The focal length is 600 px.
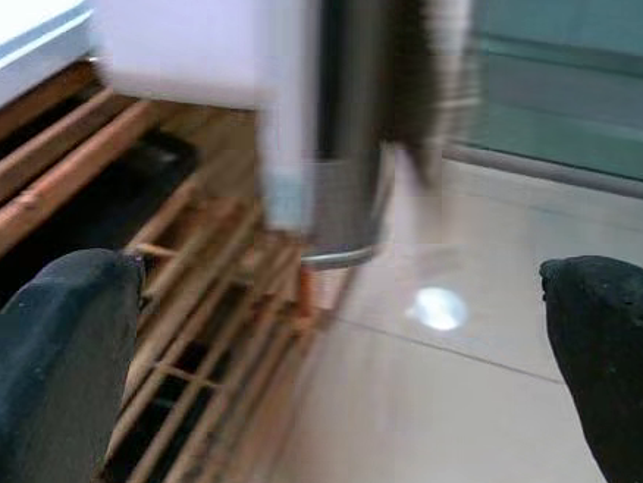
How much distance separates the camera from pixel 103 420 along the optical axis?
83 mm

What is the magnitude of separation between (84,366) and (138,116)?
338 millimetres

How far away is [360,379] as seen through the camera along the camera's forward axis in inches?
37.86

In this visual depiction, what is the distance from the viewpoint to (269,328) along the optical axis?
93.0cm

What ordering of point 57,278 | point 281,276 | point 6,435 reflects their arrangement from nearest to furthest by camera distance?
point 6,435 < point 57,278 < point 281,276

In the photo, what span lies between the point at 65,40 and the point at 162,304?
0.863ft

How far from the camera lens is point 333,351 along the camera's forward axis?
3.276 ft

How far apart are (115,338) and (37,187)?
0.887 ft

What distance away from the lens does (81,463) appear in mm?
75

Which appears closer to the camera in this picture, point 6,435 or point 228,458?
point 6,435

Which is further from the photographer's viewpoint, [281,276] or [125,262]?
[281,276]

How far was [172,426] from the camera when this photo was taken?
0.673 meters

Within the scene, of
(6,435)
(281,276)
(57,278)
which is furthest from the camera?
(281,276)

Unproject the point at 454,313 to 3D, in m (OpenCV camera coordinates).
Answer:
(0.235, 0.126, 1.066)

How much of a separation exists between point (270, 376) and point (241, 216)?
0.384 m

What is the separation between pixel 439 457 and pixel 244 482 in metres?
0.283

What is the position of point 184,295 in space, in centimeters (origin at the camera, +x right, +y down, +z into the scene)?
(-13.7, 5.4, 59.1)

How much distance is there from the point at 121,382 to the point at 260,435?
0.844 metres

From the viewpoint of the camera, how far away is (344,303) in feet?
3.533

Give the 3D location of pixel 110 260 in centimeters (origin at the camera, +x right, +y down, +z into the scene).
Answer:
(-3.1, 0.3, 8.7)

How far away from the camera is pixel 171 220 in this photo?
1.876 ft

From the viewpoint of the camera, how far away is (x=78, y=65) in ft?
1.243

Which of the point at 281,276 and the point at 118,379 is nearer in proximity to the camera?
the point at 118,379
